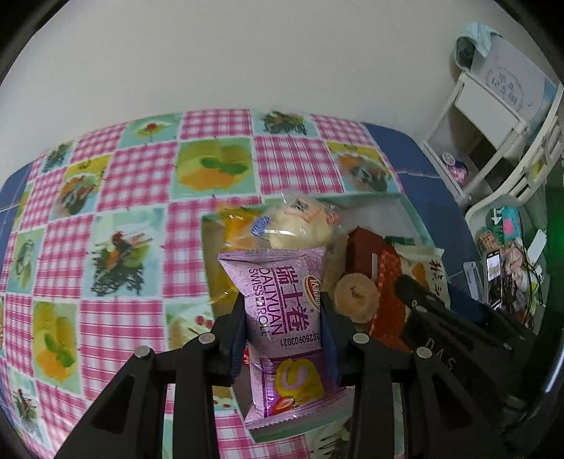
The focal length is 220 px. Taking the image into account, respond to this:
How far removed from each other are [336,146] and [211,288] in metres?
0.32

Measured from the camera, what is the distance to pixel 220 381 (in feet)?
0.22

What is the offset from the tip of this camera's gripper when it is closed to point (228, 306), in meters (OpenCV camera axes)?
(-0.047, 0.023, 0.055)

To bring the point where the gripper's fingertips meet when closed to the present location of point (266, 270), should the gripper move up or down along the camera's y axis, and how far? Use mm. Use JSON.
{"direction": "up", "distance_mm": 21}

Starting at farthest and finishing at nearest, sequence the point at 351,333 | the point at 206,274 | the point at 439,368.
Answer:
1. the point at 206,274
2. the point at 351,333
3. the point at 439,368

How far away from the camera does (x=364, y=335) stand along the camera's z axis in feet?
0.26

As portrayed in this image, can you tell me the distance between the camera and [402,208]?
0.30 metres

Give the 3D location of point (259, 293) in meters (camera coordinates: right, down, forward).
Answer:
(-0.010, 0.024, 0.101)

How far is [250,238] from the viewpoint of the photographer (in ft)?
0.57

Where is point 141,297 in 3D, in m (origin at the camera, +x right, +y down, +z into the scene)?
(-0.153, 0.059, 0.197)

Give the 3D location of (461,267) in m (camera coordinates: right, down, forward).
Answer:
(0.332, 0.045, 0.293)

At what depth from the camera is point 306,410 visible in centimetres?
8.8

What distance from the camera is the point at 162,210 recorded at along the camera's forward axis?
9.70 inches

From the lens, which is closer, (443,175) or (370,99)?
(370,99)

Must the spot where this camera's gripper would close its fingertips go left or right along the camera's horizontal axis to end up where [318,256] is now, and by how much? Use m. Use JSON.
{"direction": "right", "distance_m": 0.021}

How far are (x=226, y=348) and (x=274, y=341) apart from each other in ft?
0.09

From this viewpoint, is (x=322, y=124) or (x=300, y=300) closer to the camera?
(x=300, y=300)

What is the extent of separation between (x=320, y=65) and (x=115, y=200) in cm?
42.2

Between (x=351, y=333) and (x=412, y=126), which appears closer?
(x=351, y=333)

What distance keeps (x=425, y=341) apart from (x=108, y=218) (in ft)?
1.15

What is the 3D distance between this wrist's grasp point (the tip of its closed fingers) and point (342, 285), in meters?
0.09

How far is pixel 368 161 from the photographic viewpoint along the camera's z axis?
35.3 centimetres

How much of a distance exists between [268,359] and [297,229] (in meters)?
0.10

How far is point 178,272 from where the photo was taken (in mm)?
218

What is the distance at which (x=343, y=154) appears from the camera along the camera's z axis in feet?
1.14

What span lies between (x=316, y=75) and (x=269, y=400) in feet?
1.55

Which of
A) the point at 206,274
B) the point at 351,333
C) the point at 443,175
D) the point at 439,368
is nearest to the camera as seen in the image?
the point at 439,368
